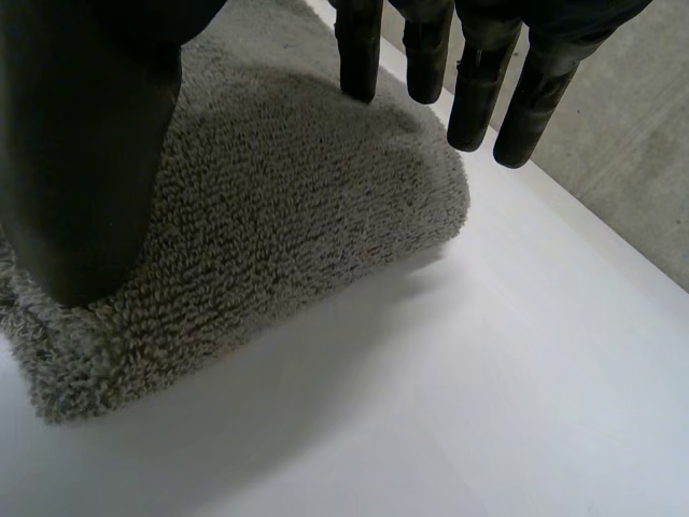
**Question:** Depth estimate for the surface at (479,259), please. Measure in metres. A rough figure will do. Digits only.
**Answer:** 0.28

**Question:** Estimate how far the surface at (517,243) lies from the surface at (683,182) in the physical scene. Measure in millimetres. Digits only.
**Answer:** 347

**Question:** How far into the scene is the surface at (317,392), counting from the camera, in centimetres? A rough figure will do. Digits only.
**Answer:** 14

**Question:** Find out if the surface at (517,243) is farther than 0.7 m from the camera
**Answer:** nope

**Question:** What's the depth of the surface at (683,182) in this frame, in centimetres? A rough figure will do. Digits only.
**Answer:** 52

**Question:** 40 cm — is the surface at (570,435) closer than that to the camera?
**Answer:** yep

